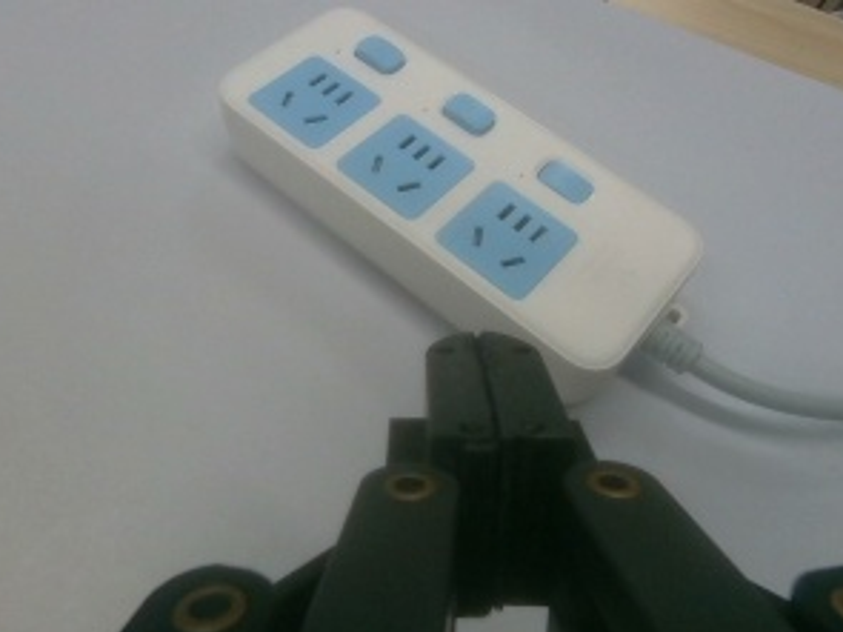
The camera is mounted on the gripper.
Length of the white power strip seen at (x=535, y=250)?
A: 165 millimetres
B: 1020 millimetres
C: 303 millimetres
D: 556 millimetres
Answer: A: 165 millimetres
